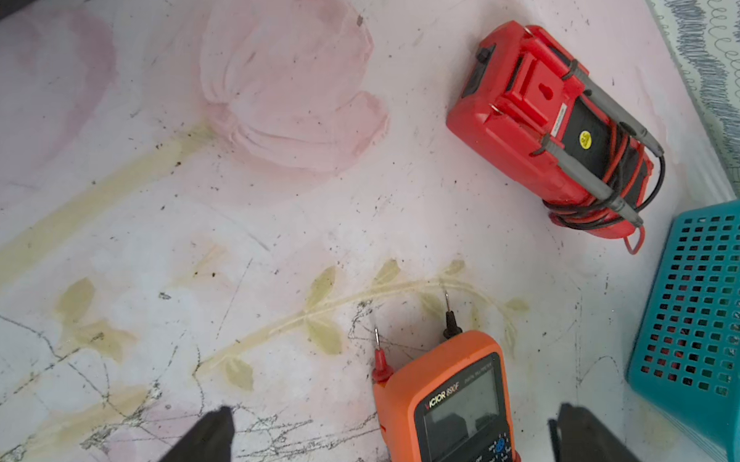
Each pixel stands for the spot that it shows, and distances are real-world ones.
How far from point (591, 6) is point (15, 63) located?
16.41 inches

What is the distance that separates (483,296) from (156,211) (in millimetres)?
225

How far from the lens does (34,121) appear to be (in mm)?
181

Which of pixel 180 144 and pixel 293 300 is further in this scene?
pixel 293 300

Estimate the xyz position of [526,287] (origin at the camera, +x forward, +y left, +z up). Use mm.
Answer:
(340, -131, -43)

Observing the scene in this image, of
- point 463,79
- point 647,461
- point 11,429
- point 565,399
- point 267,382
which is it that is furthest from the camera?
point 647,461

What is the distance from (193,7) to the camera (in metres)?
0.206

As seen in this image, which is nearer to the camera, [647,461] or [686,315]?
[686,315]

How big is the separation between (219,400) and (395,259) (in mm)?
124

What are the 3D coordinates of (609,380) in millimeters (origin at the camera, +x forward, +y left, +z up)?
(408, -239, -138)

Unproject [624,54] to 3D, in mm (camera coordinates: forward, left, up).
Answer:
(390, -257, 167)

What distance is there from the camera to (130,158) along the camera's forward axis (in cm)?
19.9

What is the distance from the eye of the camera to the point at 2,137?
0.582 feet

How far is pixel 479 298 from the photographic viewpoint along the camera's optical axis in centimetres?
31.4

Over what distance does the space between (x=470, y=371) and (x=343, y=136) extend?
15.0cm

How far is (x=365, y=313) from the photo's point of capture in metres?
0.267

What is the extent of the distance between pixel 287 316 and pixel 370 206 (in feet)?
0.259

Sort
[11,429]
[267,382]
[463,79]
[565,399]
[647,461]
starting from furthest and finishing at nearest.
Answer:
[647,461], [565,399], [463,79], [267,382], [11,429]

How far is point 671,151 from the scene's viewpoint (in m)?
0.447

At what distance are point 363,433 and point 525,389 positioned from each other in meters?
0.152

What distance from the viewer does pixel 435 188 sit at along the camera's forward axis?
28.7cm

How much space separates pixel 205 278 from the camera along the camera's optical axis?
0.219 metres

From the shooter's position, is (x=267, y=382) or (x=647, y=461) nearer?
(x=267, y=382)
